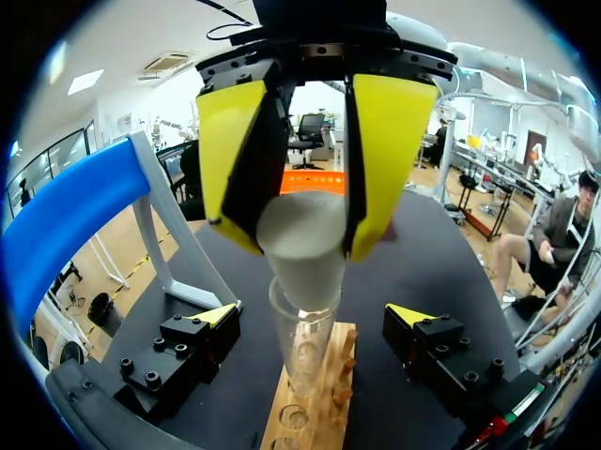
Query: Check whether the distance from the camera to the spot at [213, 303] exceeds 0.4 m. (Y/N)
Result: N
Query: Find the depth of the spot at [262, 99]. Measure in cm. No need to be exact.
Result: The camera is 7 cm from the spot at [262, 99].
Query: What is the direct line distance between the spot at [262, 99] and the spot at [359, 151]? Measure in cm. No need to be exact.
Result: It comes to 5 cm.
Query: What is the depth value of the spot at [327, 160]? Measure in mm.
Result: 3705 mm.
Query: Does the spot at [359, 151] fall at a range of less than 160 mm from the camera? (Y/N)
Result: Y
